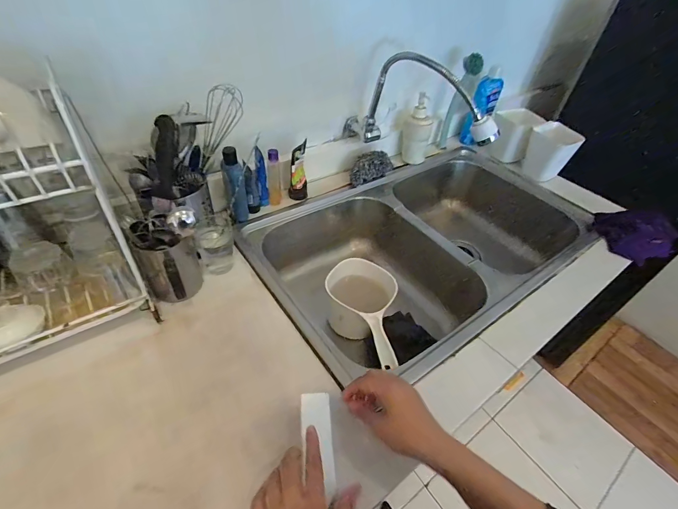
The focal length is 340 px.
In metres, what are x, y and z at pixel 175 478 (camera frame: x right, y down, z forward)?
(-0.195, 0.267, 0.402)

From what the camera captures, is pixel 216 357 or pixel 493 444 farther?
pixel 493 444

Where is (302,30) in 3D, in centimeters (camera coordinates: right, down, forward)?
(-8.9, -54.4, 81.9)

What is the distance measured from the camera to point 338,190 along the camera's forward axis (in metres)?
0.854

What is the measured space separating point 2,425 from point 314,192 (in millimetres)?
658

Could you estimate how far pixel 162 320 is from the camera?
543 millimetres

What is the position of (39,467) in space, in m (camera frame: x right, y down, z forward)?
(-0.349, 0.248, 0.393)

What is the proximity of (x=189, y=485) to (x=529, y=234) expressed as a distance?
3.003 feet

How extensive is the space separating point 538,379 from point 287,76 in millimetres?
1522

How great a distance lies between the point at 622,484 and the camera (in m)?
1.298

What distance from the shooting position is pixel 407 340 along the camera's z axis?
2.435ft

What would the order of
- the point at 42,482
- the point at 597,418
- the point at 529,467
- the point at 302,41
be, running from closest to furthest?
the point at 42,482 < the point at 302,41 < the point at 529,467 < the point at 597,418

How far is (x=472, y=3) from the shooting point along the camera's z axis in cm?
101.5

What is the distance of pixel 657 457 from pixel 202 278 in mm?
1890

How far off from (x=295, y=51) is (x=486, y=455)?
1.535 metres

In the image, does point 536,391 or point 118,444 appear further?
point 536,391

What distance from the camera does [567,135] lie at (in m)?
0.881

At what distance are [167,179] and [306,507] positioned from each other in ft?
1.523

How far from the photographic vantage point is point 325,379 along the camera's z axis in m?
0.495

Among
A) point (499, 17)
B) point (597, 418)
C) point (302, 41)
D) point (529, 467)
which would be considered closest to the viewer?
point (302, 41)

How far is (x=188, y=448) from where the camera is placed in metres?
0.422

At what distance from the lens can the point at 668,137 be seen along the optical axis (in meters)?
0.626

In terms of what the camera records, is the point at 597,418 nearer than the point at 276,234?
No
